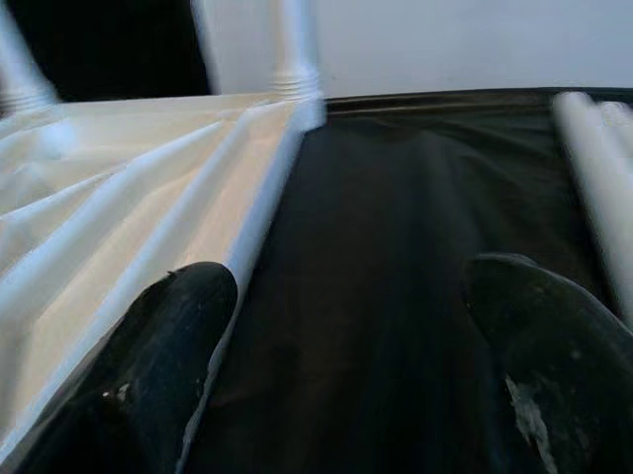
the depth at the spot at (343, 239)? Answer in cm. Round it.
24
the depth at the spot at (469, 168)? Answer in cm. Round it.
30
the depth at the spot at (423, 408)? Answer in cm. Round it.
15
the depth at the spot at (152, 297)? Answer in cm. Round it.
7
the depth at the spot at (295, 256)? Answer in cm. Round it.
22
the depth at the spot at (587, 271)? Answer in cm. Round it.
20
